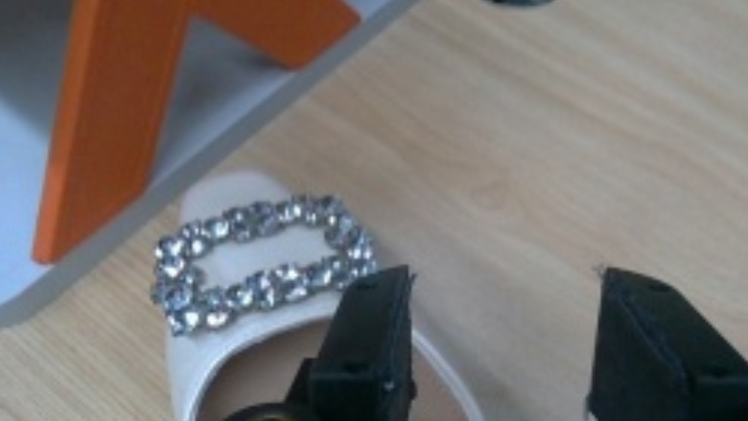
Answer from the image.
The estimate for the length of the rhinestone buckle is 6 cm.
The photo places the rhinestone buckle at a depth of 16 cm.
